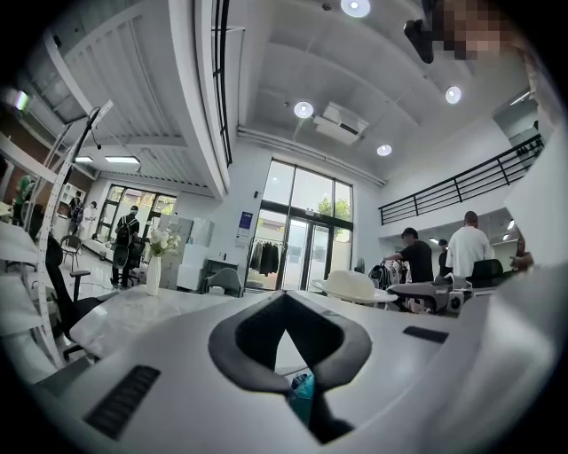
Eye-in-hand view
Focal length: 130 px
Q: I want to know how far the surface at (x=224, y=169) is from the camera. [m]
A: 2.740
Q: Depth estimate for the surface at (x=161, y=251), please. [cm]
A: 53.5
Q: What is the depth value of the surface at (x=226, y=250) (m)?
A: 3.323
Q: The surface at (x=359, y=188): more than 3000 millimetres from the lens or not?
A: Yes
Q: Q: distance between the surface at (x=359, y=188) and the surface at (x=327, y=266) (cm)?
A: 350.1
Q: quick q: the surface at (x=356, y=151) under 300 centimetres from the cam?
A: No
